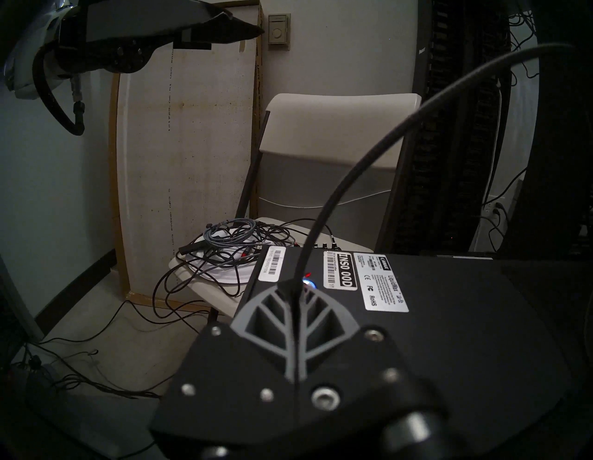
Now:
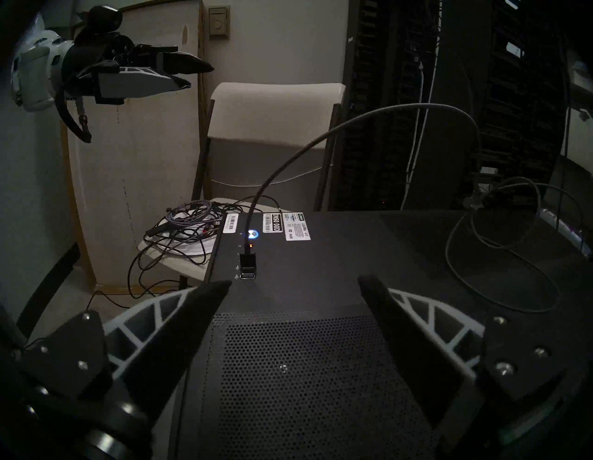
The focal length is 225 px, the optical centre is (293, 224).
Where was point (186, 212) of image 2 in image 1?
[227, 231]
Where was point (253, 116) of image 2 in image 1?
[310, 130]
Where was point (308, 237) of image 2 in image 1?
[403, 307]
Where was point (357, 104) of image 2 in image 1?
[428, 122]
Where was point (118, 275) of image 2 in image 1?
[152, 285]
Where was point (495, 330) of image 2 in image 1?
on the gripper
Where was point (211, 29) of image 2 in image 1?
[270, 38]
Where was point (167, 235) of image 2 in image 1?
[201, 255]
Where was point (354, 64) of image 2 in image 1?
[426, 77]
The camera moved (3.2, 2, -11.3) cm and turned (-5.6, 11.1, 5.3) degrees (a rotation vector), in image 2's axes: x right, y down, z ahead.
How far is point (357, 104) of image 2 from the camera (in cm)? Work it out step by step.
In image 1: (428, 122)
Lens distortion: too large to triangulate
Estimated depth ~ 90.0 cm
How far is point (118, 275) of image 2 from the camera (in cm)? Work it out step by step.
In image 1: (152, 285)
Lens distortion: too large to triangulate
Estimated depth ~ 99.4 cm
